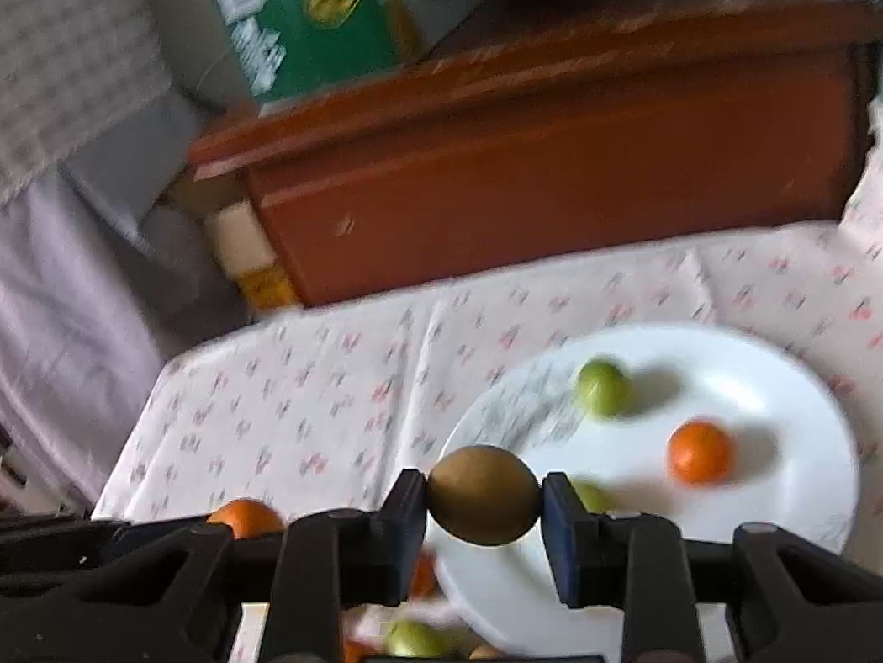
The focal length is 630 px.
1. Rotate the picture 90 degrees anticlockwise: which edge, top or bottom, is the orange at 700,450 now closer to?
top
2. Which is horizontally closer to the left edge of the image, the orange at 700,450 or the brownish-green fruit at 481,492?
the brownish-green fruit
